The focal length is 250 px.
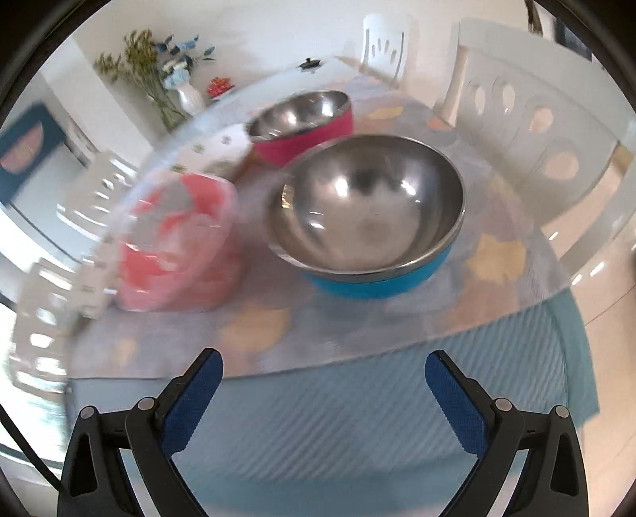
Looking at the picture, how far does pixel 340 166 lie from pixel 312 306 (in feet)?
0.430

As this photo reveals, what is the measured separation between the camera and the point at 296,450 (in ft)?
0.528

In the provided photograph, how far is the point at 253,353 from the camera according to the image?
0.205m

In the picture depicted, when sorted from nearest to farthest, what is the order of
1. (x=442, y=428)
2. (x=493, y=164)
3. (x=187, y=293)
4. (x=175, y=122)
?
(x=442, y=428) → (x=187, y=293) → (x=493, y=164) → (x=175, y=122)

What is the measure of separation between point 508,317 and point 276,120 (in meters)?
0.359

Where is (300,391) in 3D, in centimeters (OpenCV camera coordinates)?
(-1.5, 8.7, 18.2)

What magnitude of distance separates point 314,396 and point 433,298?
0.123 m

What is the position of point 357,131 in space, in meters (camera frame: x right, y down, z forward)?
(0.060, -0.237, 0.334)

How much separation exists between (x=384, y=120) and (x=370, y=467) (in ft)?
1.504

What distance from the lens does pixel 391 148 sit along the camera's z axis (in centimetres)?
19.2

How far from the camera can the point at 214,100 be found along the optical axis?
0.712 meters

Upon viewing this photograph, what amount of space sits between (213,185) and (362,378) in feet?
0.744

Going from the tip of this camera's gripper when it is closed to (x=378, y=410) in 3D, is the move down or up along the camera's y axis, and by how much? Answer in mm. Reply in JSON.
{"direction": "down", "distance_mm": 58}

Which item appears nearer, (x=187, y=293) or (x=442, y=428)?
(x=442, y=428)

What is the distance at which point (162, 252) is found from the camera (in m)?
0.225

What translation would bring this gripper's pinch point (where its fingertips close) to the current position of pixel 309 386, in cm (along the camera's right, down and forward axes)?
(-1.0, 4.6, 5.4)

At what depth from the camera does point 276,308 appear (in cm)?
21.9

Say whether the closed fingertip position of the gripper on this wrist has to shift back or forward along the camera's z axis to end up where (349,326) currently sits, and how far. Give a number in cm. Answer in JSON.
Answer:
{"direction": "forward", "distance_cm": 6.5}

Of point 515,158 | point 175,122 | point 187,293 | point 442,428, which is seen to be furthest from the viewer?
point 175,122

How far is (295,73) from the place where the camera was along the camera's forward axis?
29.13 inches

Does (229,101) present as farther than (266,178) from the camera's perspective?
Yes

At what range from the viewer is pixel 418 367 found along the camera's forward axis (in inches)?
6.48

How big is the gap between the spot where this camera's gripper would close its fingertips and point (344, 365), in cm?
6.3

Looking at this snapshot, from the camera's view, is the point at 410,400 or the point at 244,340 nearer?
the point at 410,400

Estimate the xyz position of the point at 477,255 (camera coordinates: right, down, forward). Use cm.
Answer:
(14.0, -2.3, 18.6)

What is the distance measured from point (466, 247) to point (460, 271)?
26 mm

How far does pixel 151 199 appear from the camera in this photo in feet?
0.717
